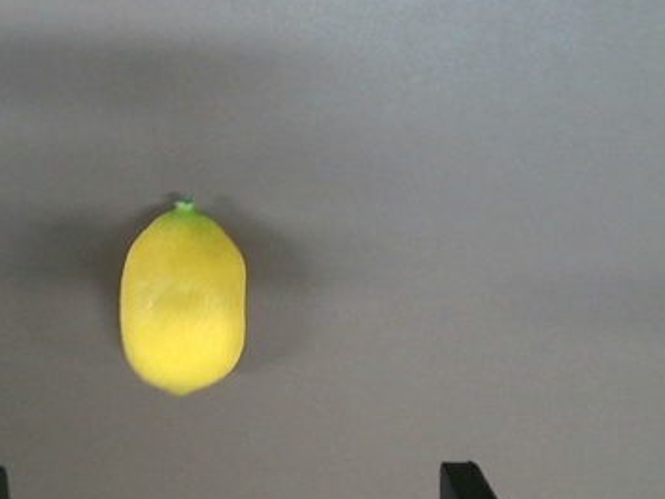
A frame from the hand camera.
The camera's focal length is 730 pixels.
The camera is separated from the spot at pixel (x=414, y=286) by 38.4 centimetres.
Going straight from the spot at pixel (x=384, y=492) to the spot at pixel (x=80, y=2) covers 30.5 centimetres.
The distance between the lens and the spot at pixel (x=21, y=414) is 39.2 centimetres.
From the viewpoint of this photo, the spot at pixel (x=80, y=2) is 33.0 centimetres away.
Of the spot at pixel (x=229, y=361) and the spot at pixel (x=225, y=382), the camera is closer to the spot at pixel (x=229, y=361).
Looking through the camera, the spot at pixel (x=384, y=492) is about 42.1 centimetres away.
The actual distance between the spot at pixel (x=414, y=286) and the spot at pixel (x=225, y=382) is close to 11.3 centimetres.
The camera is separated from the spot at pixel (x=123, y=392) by 39.2 centimetres.
